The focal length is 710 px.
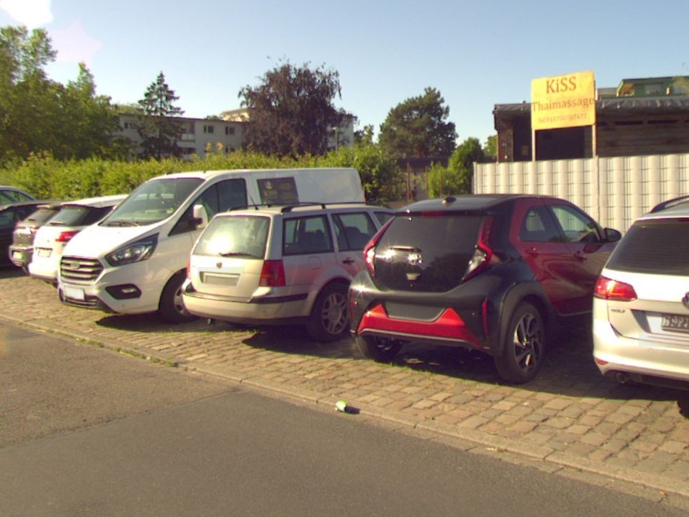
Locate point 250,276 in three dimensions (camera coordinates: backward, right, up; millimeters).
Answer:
(-7315, -940, -170)

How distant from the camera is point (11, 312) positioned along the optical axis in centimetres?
1089

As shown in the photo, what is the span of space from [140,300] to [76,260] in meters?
1.10

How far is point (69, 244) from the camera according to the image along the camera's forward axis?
31.1ft

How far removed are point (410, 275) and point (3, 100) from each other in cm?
3408

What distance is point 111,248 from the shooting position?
29.1 ft

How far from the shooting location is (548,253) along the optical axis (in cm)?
618

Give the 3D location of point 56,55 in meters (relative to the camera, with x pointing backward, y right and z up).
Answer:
(-36.16, -14.60, 10.05)

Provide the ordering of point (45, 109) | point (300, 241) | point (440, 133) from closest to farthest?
point (300, 241) → point (45, 109) → point (440, 133)

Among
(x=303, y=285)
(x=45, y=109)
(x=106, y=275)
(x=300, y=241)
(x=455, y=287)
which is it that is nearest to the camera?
(x=455, y=287)

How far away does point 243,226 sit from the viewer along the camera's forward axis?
27.4 ft

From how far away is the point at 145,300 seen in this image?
29.2 ft

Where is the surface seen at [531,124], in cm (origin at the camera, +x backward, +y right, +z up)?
(-1248, 338, 235)

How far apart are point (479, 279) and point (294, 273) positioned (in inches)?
90.8

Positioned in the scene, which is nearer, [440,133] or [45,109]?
[45,109]

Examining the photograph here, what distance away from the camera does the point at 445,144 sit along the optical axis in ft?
251

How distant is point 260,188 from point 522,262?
211 inches

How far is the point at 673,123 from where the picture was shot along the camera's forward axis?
13868 mm

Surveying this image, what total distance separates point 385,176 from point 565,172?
14.3 feet

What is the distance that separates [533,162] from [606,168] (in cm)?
201

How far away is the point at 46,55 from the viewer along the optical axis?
35.9 m

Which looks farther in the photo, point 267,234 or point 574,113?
point 574,113

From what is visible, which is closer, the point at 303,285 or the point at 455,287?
the point at 455,287
